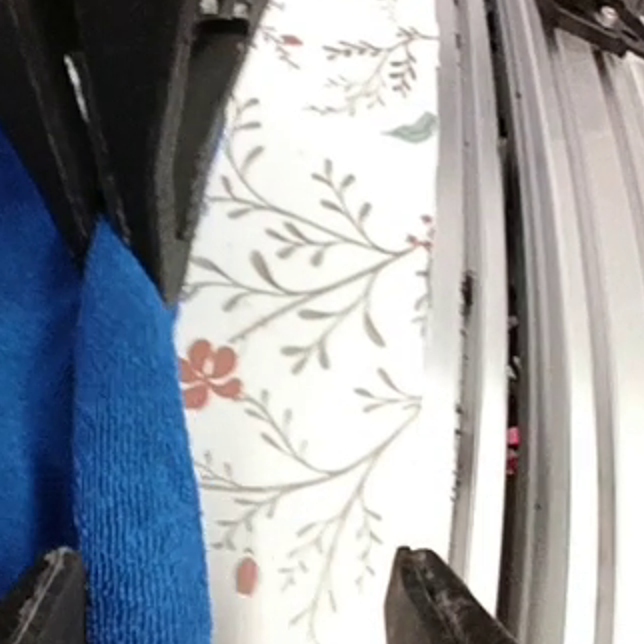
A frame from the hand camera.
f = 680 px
How far should you strafe to line up with the folded hem at pixel (139, 507)?
left by 0.016 metres
How far does the TCP still need to travel forward to reach the level of the metal rail at pixel (603, 367)?
0.092 metres
How far left or right of the fingertips is the metal rail at pixel (603, 367)?
right by 0.114 metres
How far must the jaws travel forward to reach the level of the folded hem at pixel (139, 507)?
0.012 metres
